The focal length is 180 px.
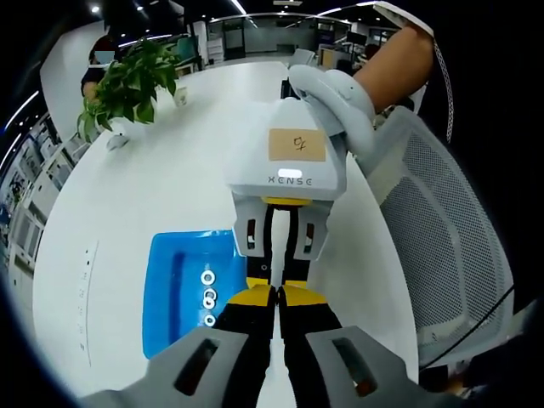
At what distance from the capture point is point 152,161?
1.220 feet

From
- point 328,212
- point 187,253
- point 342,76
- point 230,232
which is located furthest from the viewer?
point 187,253

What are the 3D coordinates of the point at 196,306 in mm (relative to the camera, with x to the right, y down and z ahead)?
(-101, 132, 188)

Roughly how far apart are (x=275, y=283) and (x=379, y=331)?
160mm

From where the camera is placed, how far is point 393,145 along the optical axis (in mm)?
284

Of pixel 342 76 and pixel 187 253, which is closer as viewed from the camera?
pixel 342 76

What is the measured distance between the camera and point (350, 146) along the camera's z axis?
0.08 m

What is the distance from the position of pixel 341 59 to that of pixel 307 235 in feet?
17.89

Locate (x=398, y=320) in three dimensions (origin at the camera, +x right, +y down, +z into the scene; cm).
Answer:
(17.0, 16.0, 16.5)

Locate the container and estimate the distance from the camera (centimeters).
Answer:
(173, 297), 19.1 centimeters

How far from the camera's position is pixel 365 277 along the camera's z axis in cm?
21.0

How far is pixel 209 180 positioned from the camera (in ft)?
1.05

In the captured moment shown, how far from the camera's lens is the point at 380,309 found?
179 millimetres

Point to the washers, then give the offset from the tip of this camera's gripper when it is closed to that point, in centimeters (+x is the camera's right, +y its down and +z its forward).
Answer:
(209, 297), offset (-8.7, 6.0, 7.8)

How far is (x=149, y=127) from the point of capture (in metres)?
0.51

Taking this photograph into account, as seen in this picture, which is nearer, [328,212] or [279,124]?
[279,124]

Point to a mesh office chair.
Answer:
(442, 246)

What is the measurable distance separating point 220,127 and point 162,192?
9.45 inches

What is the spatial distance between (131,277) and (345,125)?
0.34 meters

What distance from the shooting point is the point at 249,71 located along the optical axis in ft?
3.00
